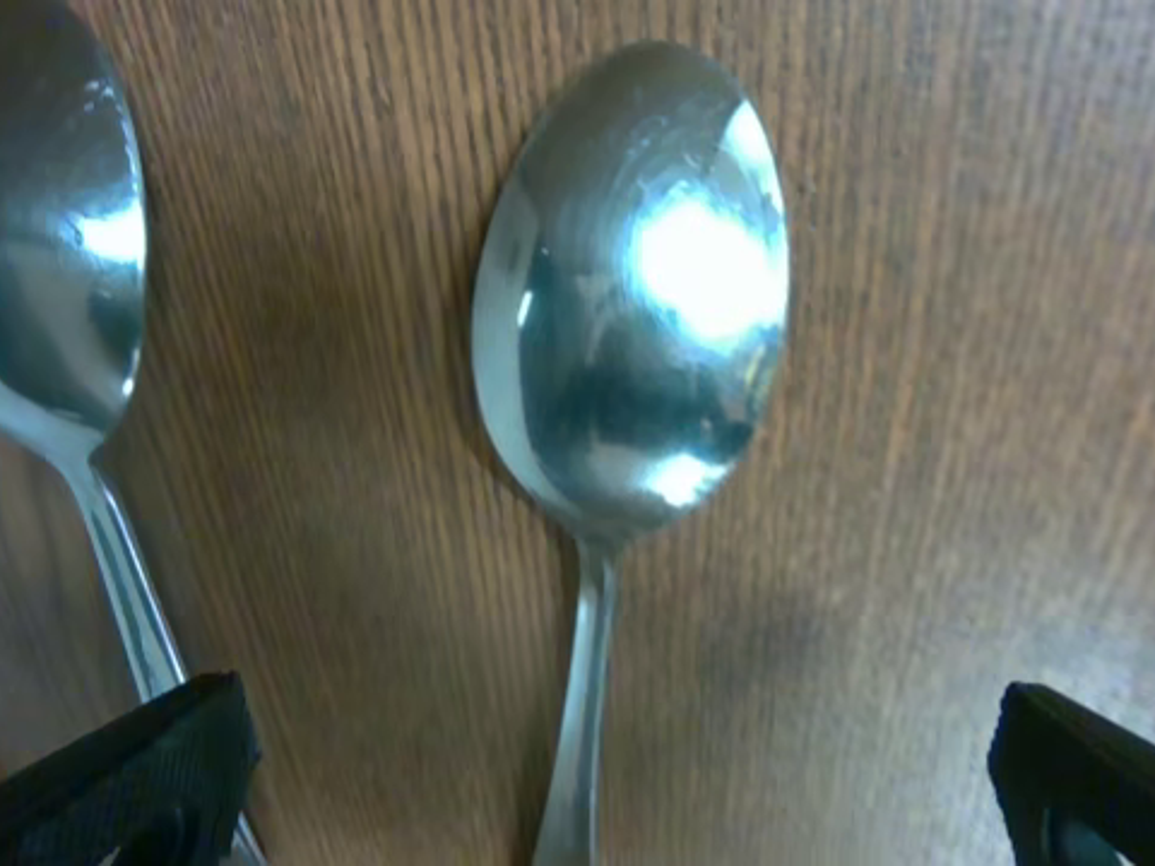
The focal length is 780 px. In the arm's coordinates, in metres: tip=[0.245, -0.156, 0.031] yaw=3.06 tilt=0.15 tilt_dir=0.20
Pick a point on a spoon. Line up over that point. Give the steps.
Spoon: at (15, 203)
Where the gripper would land: (649, 539)
Gap right in the picture ≈ -0.093 m
Gap up in the picture ≈ 0.052 m
Picture right, in the arm's axes = (cos(yaw), sin(yaw)) = (cos(3.06), sin(3.06)) = (-0.997, 0.082)
Picture up, in the arm's axes = (-sin(yaw), cos(yaw)) = (-0.082, -0.997)
Move = gap right × picture right + gap up × picture up = -0.093 × (-0.997, 0.082) + 0.052 × (-0.082, -0.997) = (0.088, -0.059) m
New position = tip + move = (0.245, -0.156) + (0.088, -0.059) = (0.333, -0.215) m
Distance to move = √(0.088² + (-0.059)²) = 0.106 m
Lined up to begin with (within 0.02 m)? 0.106 ≥ 0.02, so no
